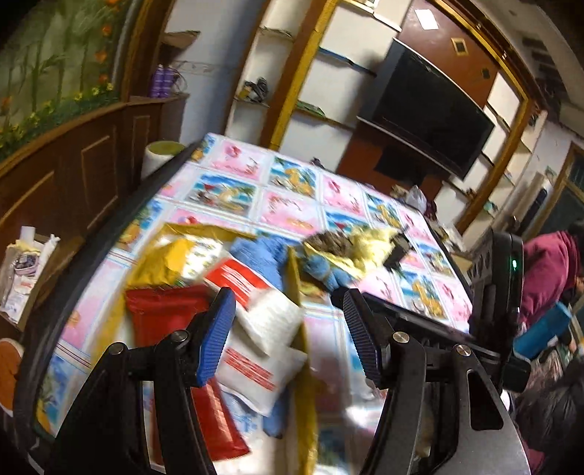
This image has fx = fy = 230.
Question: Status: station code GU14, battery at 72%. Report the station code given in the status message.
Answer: The station code is GU14.

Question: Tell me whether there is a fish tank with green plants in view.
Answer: Yes, there is a tank with green plants at the upper left.

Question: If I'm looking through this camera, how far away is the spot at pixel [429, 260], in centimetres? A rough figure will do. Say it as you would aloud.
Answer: fifty-four centimetres

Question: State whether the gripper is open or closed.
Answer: It is open.

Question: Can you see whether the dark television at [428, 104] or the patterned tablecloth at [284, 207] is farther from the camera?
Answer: the dark television

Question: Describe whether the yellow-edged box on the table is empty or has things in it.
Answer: The box has several items in it, including red and white packages.

